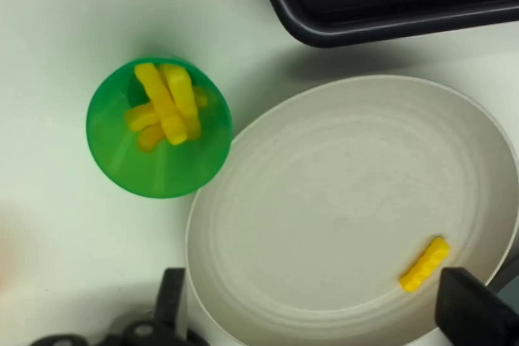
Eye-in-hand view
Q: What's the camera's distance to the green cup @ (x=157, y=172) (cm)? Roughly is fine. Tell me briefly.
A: The green cup @ (x=157, y=172) has a depth from the camera of 29 centimetres.
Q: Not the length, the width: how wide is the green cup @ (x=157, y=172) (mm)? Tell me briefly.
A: The green cup @ (x=157, y=172) measures 81 millimetres across.
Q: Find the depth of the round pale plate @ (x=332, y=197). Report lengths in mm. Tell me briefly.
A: The camera sees the round pale plate @ (x=332, y=197) at a depth of 359 millimetres.
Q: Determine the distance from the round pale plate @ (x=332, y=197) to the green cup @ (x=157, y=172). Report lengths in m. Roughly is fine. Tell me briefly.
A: The distance of the round pale plate @ (x=332, y=197) from the green cup @ (x=157, y=172) is about 0.14 metres.
